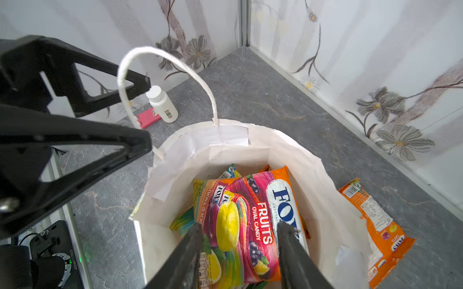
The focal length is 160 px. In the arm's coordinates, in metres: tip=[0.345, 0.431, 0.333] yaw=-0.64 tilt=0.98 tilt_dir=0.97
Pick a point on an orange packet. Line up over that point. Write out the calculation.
Orange packet: at (391, 244)
Going straight down, the gripper lands at: (241, 235)
Gap right in the image ~ 0.303 m
Gap up in the image ~ -0.016 m
Image right, in the arm's axes = (cos(yaw), sin(yaw)) = (cos(-0.64), sin(-0.64)) = (0.802, -0.597)
Image up, in the arm's axes = (-sin(yaw), cos(yaw)) = (0.597, 0.802)
Move = gap right * image right + gap up * image up = 0.303 * (0.802, -0.597) + (-0.016) * (0.597, 0.802) = (0.233, -0.194) m
Goal = tip + move = (0.345, 0.431) + (0.233, -0.194) = (0.578, 0.237) m
Distance to move = sqrt(0.233**2 + (-0.194)**2) = 0.303 m
Already lined up (within 0.02 m)? 0.303 >= 0.02, so no
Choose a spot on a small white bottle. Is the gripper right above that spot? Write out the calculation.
Small white bottle: at (161, 103)
Going straight down, the gripper lands at: (241, 235)
Gap right in the image ~ -0.209 m
Gap up in the image ~ 0.287 m
Image right, in the arm's axes = (cos(yaw), sin(yaw)) = (cos(-0.64), sin(-0.64)) = (0.802, -0.597)
Image up, in the arm's axes = (-sin(yaw), cos(yaw)) = (0.597, 0.802)
Move = gap right * image right + gap up * image up = -0.209 * (0.802, -0.597) + 0.287 * (0.597, 0.802) = (0.004, 0.355) m
Goal = tip + move = (0.345, 0.431) + (0.004, 0.355) = (0.349, 0.786) m
Distance to move = sqrt(0.004**2 + 0.355**2) = 0.355 m
Lined up (within 0.02 m)? 0.355 >= 0.02, so no
